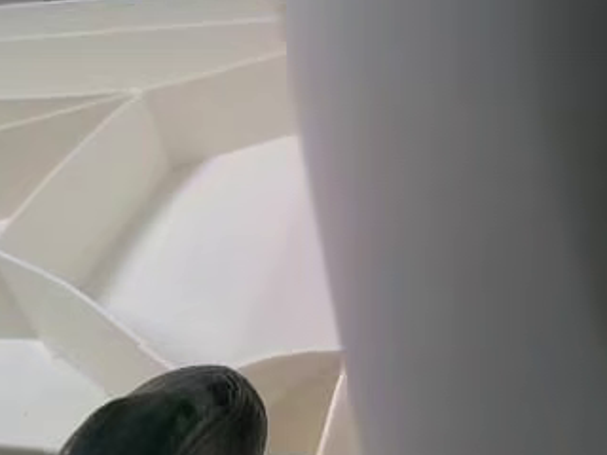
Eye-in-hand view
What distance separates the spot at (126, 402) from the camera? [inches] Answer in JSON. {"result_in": 3.4}
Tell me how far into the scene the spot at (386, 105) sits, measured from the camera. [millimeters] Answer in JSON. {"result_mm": 45}
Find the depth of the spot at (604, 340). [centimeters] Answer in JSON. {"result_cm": 4.6}
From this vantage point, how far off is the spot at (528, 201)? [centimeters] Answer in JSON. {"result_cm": 4.3}
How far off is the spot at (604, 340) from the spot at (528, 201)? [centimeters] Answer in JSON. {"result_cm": 1.1}
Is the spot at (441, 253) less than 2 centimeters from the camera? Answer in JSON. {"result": false}
